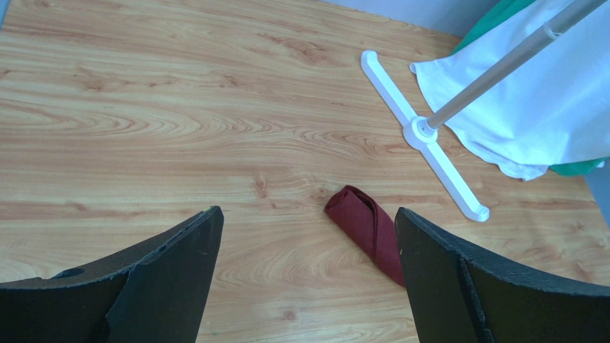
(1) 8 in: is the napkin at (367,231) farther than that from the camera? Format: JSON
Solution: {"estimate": true}
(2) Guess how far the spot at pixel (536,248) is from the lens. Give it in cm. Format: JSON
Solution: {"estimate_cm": 58.1}
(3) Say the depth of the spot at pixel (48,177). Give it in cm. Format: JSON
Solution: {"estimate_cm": 35.7}
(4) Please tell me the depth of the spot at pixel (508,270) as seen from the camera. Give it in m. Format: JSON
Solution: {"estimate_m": 0.077}
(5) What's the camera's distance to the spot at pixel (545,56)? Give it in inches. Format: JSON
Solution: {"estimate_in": 23.2}
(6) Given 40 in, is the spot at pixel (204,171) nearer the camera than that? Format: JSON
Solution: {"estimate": true}
